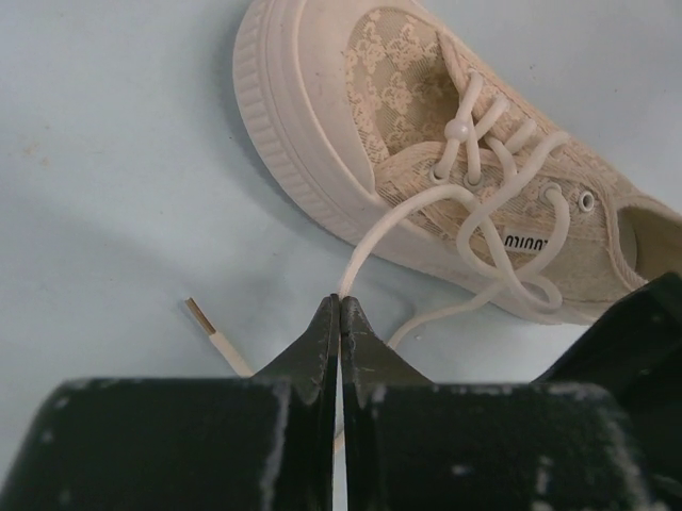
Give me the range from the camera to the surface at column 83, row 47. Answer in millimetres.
I'd estimate 153 millimetres.
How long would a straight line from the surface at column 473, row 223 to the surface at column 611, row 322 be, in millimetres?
That's roughly 61 millimetres.
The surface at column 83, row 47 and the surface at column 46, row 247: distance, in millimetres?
roughly 76 millimetres
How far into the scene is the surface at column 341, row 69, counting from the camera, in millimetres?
Depth: 144 millimetres.
